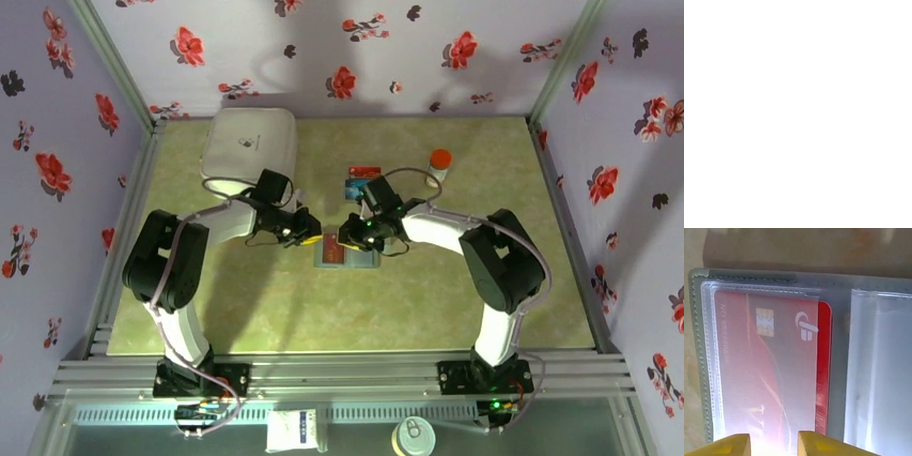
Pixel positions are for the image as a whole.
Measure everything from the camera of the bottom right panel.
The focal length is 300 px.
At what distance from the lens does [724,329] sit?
13.0 centimetres

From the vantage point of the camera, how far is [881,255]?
9.6 centimetres

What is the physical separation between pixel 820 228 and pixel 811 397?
61 millimetres

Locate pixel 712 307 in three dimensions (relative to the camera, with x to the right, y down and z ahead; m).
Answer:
(-0.038, -0.016, 0.131)

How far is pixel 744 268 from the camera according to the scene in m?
0.127

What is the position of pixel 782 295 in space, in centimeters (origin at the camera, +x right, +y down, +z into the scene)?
(-0.6, -1.7, 10.9)

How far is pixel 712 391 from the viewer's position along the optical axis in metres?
0.149

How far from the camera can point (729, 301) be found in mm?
124

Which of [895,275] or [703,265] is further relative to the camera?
[703,265]

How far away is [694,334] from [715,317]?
0.102ft

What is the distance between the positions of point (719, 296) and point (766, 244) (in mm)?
30

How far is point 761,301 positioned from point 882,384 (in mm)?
53

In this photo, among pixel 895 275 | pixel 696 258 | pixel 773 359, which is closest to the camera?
pixel 895 275

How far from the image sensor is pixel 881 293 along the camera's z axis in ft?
0.304

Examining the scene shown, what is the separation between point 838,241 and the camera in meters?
0.102

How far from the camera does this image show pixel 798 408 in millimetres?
120

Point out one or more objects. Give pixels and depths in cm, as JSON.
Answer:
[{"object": "card holder", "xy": [766, 360], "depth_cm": 12.2}]

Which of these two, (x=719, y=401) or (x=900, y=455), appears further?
(x=719, y=401)
